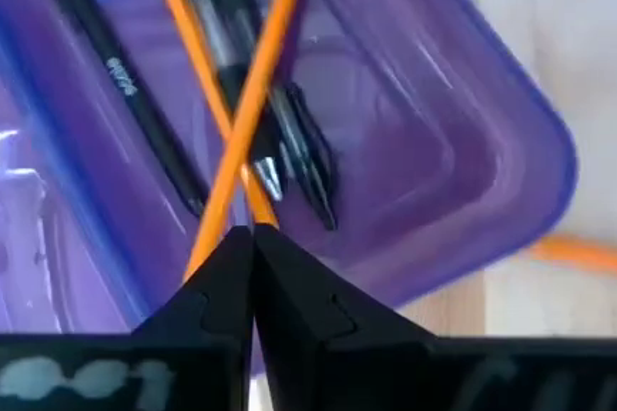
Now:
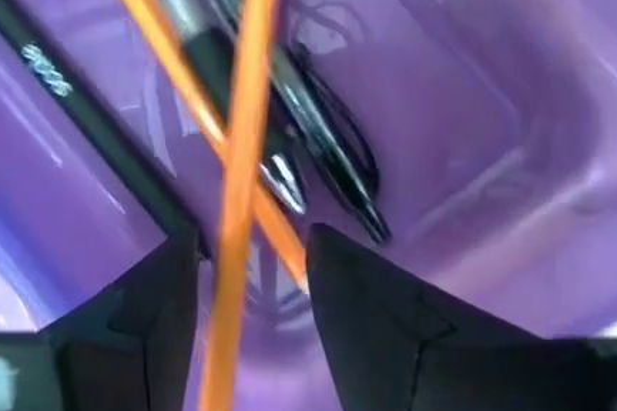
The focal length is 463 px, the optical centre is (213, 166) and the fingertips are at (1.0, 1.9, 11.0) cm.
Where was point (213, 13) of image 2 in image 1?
[240, 55]
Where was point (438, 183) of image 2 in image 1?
[381, 192]
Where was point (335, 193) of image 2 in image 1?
[304, 189]
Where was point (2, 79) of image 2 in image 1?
[92, 81]
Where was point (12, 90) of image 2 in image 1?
[95, 88]
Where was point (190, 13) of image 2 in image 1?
[225, 53]
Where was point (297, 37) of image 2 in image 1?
[293, 80]
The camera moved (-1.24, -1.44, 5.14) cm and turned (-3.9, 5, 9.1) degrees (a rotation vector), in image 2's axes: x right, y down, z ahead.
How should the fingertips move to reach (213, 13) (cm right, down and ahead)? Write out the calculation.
In image 1: (240, 55)
Lens distortion: small
With the camera's turn undone = (240, 55) rotated by (3.9, -5, -9.1) degrees = (179, 21)
Shift in x = 179 - 213 = -34 px
Pixels from centre = 179 - 213 = -34 px
Depth = (focal length * move right - pixels from centre * move ahead) / shift = (463 * (-1.24) - (-34) * 5.14) / (-34) = (-574.12 - (-174.76)) / (-34) = -399.36 / (-34) = 11.7 cm
Right of the camera = (x - centre x) * depth / focal length = (213 - 213) * 11.7 / 463 = 0.0 cm
Down from the camera = (y - centre y) * depth / focal length = (13 - 166) * 11.7 / 463 = -3.9 cm
Offset = (right, down, depth) - fingertips = (0.0, -3.9, 11.7) - (1.0, 1.9, 11.0) = (-1.0, -5.8, 0.7) cm
If I closed now, would that point be between the fingertips? no
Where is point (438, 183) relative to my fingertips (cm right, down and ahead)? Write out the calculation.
In image 1: (381, 192)
Lens distortion: small
With the camera's turn undone = (381, 192) rotated by (3.9, -5, -9.1) degrees = (336, 137)
Shift in x = 336 - 438 = -102 px
Pixels from centre = 336 - 213 = 123 px
Depth = (focal length * move right - pixels from centre * move ahead) / shift = (463 * (-1.24) - 123 * 5.14) / (-102) = (-574.12 - 632.22) / (-102) = -1206.34 / (-102) = 11.8 cm
Right of the camera = (x - centre x) * depth / focal length = (438 - 213) * 11.8 / 463 = 5.7 cm
Down from the camera = (y - centre y) * depth / focal length = (183 - 166) * 11.8 / 463 = 0.4 cm
Offset = (right, down, depth) - fingertips = (5.7, 0.4, 11.8) - (1.0, 1.9, 11.0) = (4.7, -1.5, 0.8) cm
If I closed now, would that point be between the fingertips? maybe
